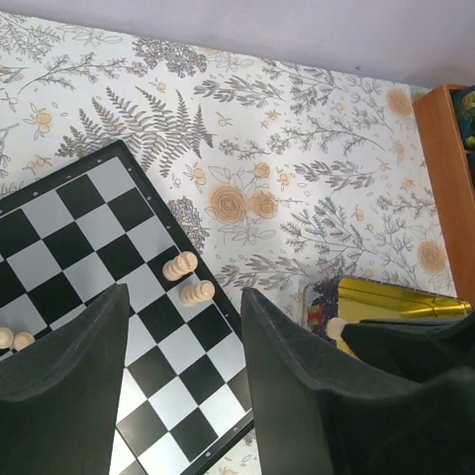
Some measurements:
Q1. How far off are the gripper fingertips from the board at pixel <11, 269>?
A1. approx. 23.6 cm

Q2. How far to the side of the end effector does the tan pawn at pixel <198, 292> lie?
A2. right: 0.6 cm

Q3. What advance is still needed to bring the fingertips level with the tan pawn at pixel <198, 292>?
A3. approx. 10.4 cm

